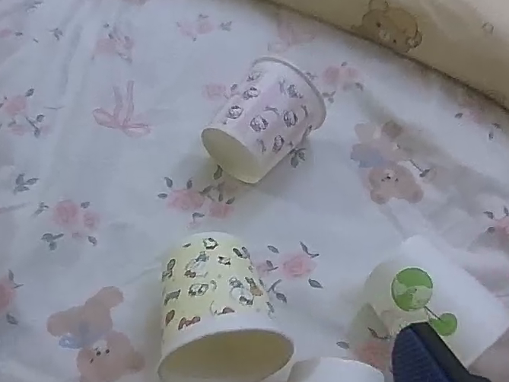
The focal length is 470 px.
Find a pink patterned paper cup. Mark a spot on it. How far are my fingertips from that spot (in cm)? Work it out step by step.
Where the fingertips would meet: at (191, 312), depth ≈ 13.1 cm
Pink patterned paper cup: at (266, 121), depth ≈ 30.3 cm
Ahead = object depth − fingertip depth = 30.3 − 13.1 = 17.2 cm
Right of the fingertips ≈ 4.9 cm
Down from the fingertips ≈ -8.0 cm
Distance = √(ahead² + right² + down²) = √(17.2² + 4.9² + (-8.0)²) = 19.6 cm
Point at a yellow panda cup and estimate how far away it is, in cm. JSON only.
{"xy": [217, 319], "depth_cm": 21.0}
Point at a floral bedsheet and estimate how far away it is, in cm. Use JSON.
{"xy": [38, 159], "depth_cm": 34.9}
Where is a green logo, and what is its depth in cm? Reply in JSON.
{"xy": [411, 289], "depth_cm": 23.0}
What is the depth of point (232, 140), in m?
0.30
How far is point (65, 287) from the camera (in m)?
0.29
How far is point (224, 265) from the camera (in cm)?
24.0
